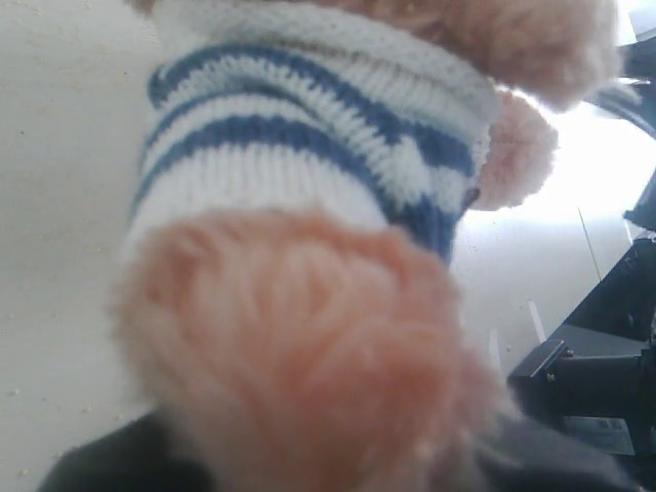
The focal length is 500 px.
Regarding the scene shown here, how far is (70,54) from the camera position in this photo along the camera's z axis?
11.02 inches

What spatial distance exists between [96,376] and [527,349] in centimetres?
49.5

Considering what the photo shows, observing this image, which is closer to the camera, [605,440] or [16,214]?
[16,214]

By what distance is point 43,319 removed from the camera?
23.8 centimetres

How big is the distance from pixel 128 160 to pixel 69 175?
0.04 metres

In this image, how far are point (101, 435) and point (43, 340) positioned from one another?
0.171ft

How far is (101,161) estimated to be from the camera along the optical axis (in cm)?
27.8

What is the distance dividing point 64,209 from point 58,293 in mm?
43

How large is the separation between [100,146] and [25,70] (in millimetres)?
50

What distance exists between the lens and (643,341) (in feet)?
4.12

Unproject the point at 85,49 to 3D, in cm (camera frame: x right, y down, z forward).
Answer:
(-13.5, -9.8, 28.7)

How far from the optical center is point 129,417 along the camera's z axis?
0.837 feet

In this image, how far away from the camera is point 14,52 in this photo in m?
0.26

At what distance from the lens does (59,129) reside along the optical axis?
0.27 m

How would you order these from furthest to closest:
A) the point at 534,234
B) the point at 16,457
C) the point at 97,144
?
the point at 534,234 → the point at 97,144 → the point at 16,457

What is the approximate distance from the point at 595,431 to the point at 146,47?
51.3cm

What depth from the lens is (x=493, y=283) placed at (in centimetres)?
57.3

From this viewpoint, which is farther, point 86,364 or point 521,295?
point 521,295

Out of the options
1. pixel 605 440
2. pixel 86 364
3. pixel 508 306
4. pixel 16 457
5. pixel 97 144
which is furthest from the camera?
pixel 508 306

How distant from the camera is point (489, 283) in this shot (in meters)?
0.57

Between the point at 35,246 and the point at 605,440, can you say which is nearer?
the point at 35,246

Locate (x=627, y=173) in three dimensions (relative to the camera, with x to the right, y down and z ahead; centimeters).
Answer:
(70.3, -11.6, 118.8)

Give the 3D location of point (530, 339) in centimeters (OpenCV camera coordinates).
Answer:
(24.4, 13.9, 60.7)
